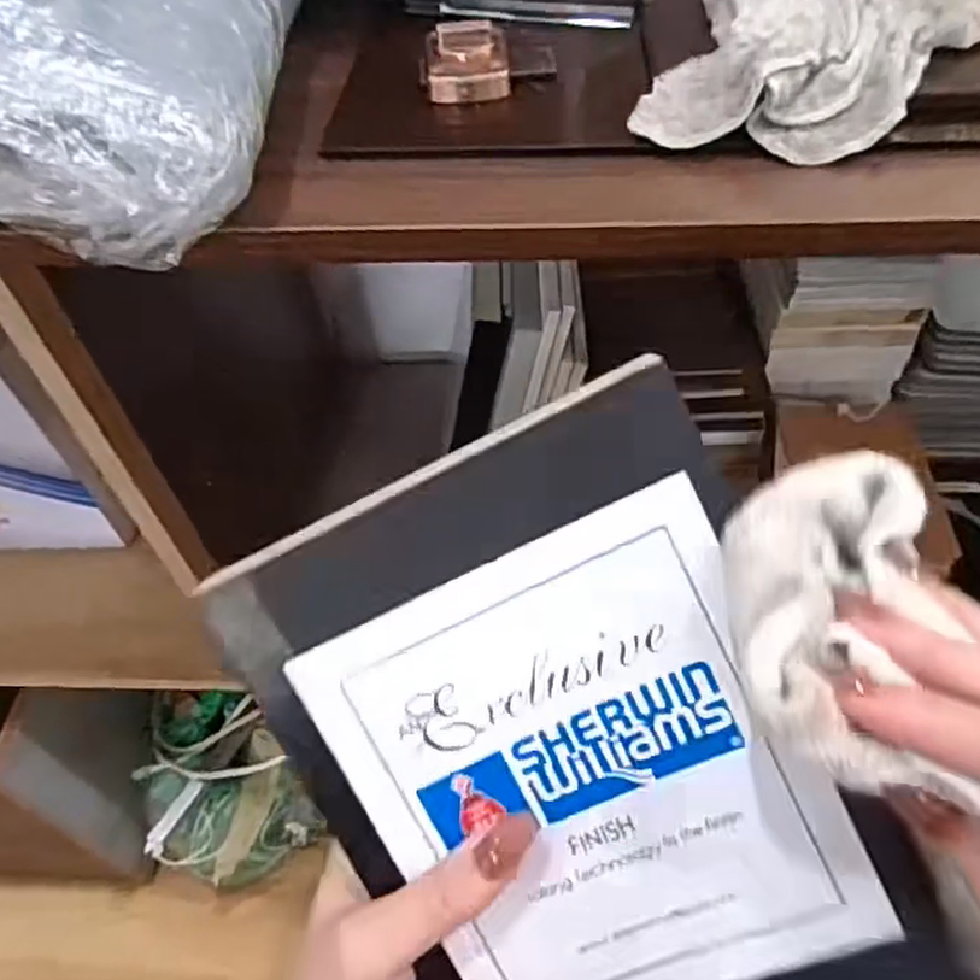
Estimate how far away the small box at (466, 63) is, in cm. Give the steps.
Endpoints: (421, 67), (509, 67)
Real size ≈ 4.0 cm
Size in pixels = 509 − 421 = 88 px
Focal length ≈ 830 px
Distance from the camera = focal length × real size / size in pixels = 830 × 4.0 / 88 = 37.7 cm
